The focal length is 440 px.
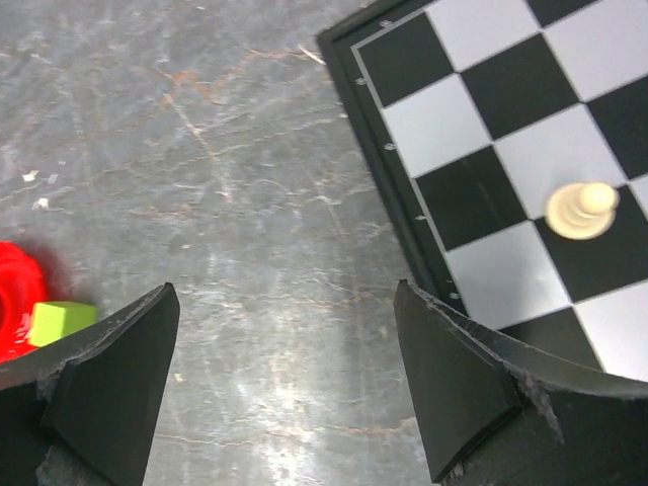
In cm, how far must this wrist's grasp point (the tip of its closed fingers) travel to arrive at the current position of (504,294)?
9.0

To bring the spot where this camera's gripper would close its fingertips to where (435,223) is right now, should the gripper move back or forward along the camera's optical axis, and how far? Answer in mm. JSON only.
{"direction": "forward", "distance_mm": 42}

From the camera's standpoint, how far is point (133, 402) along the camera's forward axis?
0.103 meters

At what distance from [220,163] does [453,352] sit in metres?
0.187

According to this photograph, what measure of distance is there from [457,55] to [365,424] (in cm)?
17.4

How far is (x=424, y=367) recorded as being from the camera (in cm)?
12.0

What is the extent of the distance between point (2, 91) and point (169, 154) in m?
0.169

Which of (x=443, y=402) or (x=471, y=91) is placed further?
(x=471, y=91)

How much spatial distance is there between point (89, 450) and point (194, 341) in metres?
0.163

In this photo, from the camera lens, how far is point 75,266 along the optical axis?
0.891 ft

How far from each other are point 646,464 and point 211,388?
0.214 m

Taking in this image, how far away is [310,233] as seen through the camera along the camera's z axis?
8.99 inches

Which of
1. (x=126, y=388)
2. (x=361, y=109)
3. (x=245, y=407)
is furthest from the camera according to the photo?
(x=245, y=407)

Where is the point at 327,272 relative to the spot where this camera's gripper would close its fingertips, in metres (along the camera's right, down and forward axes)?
(0.015, -0.002, 0.074)

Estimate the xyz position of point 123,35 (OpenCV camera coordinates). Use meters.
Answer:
(-0.134, -0.138, 0.281)

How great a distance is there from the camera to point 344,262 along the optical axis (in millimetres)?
221

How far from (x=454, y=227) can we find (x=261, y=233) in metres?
0.100

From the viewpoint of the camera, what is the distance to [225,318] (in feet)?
0.777

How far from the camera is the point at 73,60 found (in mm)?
293

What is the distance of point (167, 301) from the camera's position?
0.131 metres

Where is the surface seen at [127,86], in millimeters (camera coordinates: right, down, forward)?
(-129, -102, 275)

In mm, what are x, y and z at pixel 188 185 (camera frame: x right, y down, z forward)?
(-80, -34, 253)

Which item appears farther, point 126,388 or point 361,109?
point 361,109

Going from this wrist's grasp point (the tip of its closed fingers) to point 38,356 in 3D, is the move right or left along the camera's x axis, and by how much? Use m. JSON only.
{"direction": "left", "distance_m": 0.043}

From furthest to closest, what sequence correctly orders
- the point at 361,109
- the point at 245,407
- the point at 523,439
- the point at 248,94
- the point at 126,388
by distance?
the point at 248,94 → the point at 245,407 → the point at 361,109 → the point at 126,388 → the point at 523,439

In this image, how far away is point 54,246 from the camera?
0.916 feet
